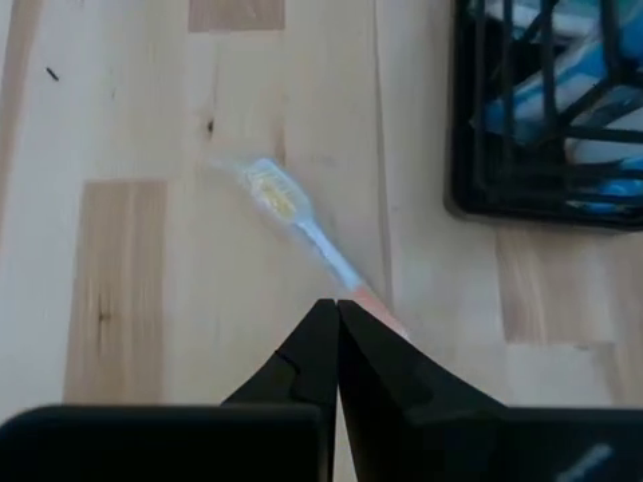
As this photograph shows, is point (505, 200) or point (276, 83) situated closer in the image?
point (505, 200)

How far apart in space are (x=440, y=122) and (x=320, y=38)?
2.70 inches

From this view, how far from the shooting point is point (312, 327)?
3.39 inches

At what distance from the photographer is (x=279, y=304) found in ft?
0.585

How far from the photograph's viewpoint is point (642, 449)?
37 millimetres

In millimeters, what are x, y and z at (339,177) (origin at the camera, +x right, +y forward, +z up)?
(8, 191, 28)

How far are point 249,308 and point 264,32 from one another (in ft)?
0.426

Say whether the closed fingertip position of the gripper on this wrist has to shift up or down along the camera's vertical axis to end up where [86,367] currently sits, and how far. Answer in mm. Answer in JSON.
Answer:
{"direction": "down", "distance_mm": 32}

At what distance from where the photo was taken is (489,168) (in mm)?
168

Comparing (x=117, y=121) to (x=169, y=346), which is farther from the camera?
(x=117, y=121)

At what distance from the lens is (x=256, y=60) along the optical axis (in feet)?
0.662

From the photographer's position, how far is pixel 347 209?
18.8 centimetres

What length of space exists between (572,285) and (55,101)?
0.242 m

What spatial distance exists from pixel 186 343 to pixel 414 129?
5.30 inches

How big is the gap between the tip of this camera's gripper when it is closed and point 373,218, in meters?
0.085

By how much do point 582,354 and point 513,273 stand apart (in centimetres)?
4.0

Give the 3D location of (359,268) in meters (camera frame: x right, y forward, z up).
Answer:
(0.016, 0.183, -0.011)

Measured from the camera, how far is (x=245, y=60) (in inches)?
7.94

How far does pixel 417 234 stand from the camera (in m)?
0.186

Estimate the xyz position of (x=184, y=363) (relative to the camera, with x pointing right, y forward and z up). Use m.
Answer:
(-0.056, 0.172, -0.049)

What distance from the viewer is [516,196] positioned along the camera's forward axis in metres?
0.170

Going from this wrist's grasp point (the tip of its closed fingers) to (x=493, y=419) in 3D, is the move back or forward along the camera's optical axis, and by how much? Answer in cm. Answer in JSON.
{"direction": "back", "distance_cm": 7.2}

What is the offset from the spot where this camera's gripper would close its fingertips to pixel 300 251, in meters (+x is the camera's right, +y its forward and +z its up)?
(-0.013, 0.074, 0.015)

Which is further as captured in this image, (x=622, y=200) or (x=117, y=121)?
(x=117, y=121)
